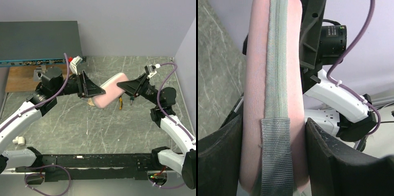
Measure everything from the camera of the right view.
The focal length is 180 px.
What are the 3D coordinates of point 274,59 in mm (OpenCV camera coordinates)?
(-17, -30, 135)

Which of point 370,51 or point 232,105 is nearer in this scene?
point 232,105

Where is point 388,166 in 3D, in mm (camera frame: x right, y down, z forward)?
(20, 15, 40)

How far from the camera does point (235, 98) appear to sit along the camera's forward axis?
2.010 ft

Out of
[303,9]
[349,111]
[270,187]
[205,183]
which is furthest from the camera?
[349,111]

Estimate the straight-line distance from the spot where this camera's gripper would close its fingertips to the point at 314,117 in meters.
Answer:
0.38

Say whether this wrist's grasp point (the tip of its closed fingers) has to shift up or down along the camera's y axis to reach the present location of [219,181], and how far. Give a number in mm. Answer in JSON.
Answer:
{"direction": "down", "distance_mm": 23}

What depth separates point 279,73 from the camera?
13.2 centimetres

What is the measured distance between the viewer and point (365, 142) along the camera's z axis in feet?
2.64

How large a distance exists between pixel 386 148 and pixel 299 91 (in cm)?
122.3

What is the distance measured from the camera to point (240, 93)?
2.119 feet

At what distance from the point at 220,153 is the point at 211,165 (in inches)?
0.40

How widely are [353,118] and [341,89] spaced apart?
0.09 metres

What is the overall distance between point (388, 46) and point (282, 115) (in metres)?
0.66

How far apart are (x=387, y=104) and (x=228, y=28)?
710 millimetres

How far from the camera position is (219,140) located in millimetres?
89

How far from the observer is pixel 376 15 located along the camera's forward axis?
1.956ft

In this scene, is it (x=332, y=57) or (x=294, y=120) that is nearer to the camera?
(x=294, y=120)

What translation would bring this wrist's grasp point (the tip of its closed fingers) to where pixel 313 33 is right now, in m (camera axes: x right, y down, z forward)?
(0.038, -0.101, 0.078)

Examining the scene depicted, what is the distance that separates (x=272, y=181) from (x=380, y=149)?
123.6 centimetres

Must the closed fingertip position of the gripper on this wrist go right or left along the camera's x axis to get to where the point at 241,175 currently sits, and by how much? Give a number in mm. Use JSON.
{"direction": "left", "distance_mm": 21}

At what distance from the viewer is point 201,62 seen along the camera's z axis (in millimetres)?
512

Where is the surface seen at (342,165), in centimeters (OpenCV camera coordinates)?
(1.5, 2.3, 6.0)

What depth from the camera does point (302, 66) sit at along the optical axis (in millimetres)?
227

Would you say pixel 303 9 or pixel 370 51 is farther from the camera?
pixel 370 51

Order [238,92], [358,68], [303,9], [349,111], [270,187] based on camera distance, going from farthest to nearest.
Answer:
1. [358,68]
2. [238,92]
3. [349,111]
4. [303,9]
5. [270,187]

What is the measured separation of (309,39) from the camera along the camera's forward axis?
22.5 cm
